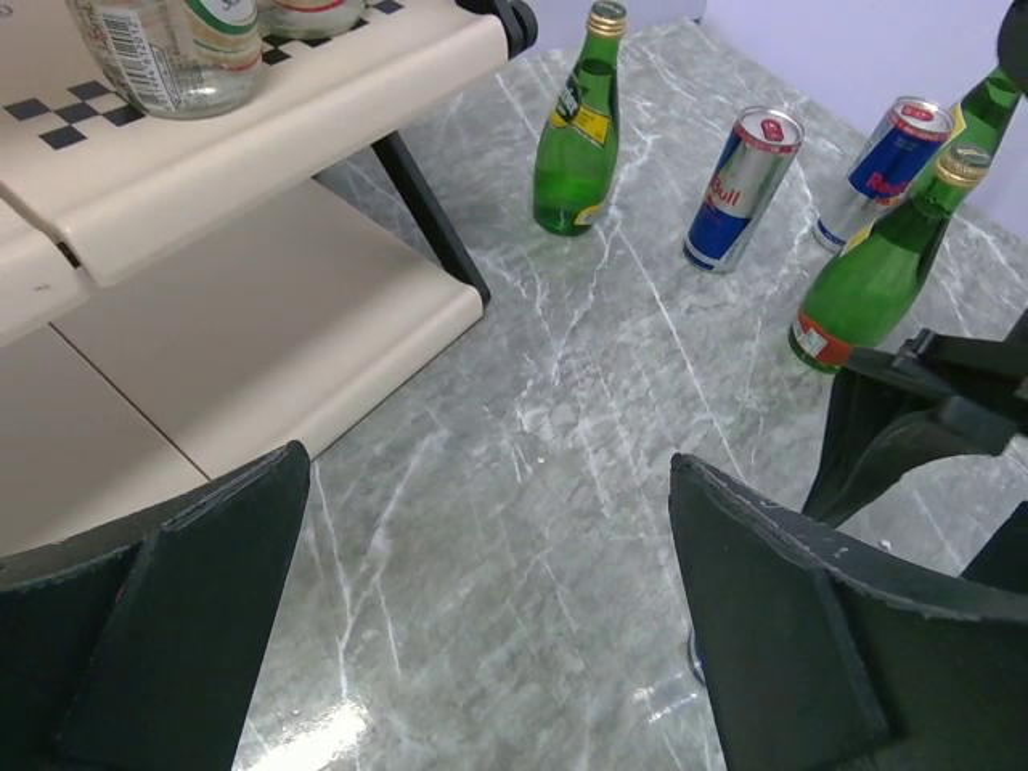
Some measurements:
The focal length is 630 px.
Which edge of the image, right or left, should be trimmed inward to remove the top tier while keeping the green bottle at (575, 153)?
left

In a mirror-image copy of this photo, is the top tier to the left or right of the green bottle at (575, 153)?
right

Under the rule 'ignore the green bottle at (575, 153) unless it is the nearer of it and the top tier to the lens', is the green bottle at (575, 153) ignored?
yes

